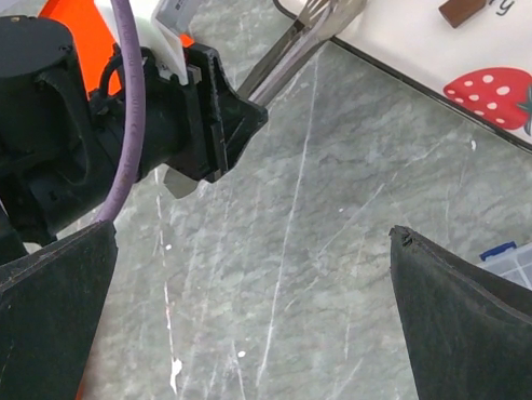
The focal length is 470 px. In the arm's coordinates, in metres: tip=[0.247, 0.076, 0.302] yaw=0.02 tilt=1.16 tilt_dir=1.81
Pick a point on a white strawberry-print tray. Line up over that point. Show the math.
White strawberry-print tray: at (498, 68)
Where the gripper would land: (419, 268)
Offset right in the picture ≈ 0.079 m
Offset up in the picture ≈ 0.166 m
Picture right, in the arm's axes = (cos(yaw), sin(yaw)) = (cos(0.02), sin(0.02)) = (1.000, 0.020)
Picture up, in the arm's axes = (-sin(yaw), cos(yaw)) = (-0.020, 1.000)
Move = offset right × picture right + offset up × picture up = 0.079 × (1.000, 0.020) + 0.166 × (-0.020, 1.000) = (0.076, 0.168) m
Goal = tip + move = (0.247, 0.076) + (0.076, 0.168) = (0.323, 0.244) m
Distance to move = √(0.076² + 0.168²) = 0.184 m
Lined up to begin with (within 0.02 m)? 0.184 ≥ 0.02, so no
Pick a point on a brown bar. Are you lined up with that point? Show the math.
Brown bar: at (459, 9)
Where the gripper would land: (419, 268)
Offset right in the picture ≈ 0.055 m
Offset up in the picture ≈ 0.222 m
Picture right, in the arm's axes = (cos(yaw), sin(yaw)) = (cos(0.02), sin(0.02)) = (1.000, 0.020)
Picture up, in the arm's axes = (-sin(yaw), cos(yaw)) = (-0.020, 1.000)
Move = offset right × picture right + offset up × picture up = 0.055 × (1.000, 0.020) + 0.222 × (-0.020, 1.000) = (0.051, 0.223) m
Goal = tip + move = (0.247, 0.076) + (0.051, 0.223) = (0.298, 0.299) m
Distance to move = √(0.051² + 0.223²) = 0.229 m
Lined up (within 0.02 m)? 0.229 ≥ 0.02, so no
